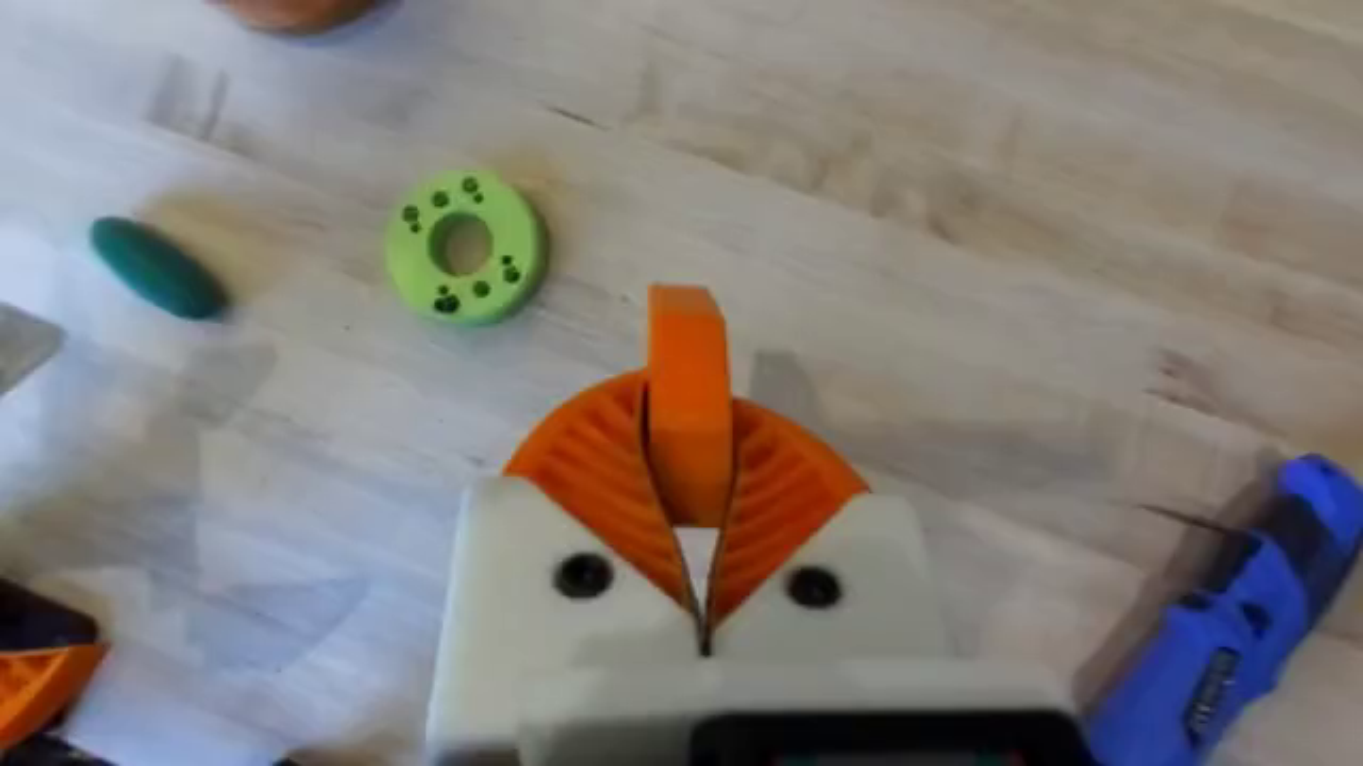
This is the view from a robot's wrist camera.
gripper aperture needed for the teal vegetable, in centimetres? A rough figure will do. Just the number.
4

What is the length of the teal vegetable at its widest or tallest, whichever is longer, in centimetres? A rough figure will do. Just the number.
9

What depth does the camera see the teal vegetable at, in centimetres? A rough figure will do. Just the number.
44

